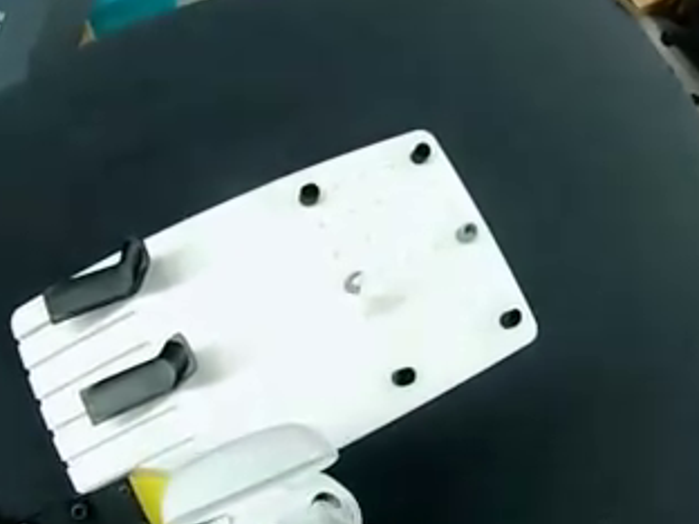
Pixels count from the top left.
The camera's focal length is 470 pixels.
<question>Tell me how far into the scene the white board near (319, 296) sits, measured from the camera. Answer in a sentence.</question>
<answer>The camera is separated from the white board near (319, 296) by 0.270 m.</answer>
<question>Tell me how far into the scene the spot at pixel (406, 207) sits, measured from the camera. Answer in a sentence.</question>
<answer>The camera is separated from the spot at pixel (406, 207) by 0.296 m.</answer>
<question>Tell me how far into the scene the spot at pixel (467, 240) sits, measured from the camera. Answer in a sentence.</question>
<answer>The camera is separated from the spot at pixel (467, 240) by 0.294 m.</answer>
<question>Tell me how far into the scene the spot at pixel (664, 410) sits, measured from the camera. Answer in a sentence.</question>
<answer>The camera is separated from the spot at pixel (664, 410) by 0.302 m.</answer>
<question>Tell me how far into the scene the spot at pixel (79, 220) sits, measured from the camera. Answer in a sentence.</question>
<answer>The camera is separated from the spot at pixel (79, 220) by 0.268 m.</answer>
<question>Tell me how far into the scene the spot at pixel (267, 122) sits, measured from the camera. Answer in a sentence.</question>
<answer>The camera is separated from the spot at pixel (267, 122) by 0.308 m.</answer>
